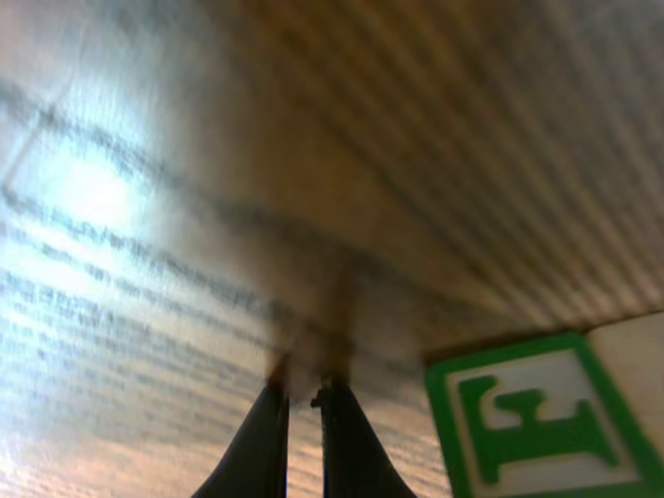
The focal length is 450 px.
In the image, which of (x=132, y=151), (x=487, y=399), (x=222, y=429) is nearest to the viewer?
(x=132, y=151)

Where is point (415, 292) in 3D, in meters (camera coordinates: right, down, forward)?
(0.014, 0.007, 0.077)

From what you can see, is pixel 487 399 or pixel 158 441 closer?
pixel 487 399

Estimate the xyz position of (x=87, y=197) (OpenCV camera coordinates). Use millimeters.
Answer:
(-36, -8, 63)

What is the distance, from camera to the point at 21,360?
0.085 metres

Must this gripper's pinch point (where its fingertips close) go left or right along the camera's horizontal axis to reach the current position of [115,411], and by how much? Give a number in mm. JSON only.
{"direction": "left", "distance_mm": 41}

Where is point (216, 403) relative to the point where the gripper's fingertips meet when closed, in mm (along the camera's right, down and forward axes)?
(-17, 0, 1)

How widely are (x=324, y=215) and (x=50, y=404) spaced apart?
0.078 meters

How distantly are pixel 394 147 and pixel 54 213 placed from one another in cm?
5.1

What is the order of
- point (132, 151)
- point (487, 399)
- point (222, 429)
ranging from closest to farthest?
1. point (132, 151)
2. point (487, 399)
3. point (222, 429)

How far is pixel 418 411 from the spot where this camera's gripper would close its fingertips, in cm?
2.7

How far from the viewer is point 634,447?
0.224 ft

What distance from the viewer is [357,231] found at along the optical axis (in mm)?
69

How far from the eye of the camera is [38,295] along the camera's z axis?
0.074 meters

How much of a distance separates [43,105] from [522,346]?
0.283 feet

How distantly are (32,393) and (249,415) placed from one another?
0.053 metres

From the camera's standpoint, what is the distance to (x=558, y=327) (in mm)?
84

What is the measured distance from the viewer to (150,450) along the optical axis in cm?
10.8

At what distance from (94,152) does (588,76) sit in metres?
0.064

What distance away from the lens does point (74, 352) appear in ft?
0.275

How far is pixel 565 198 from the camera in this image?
67mm

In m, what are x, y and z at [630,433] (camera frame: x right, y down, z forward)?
(0.044, 0.028, 0.070)

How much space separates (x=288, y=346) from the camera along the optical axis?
0.085 meters

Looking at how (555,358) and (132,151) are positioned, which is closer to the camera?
(132,151)

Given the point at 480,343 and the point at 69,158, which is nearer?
the point at 69,158

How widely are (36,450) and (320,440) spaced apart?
7.1cm
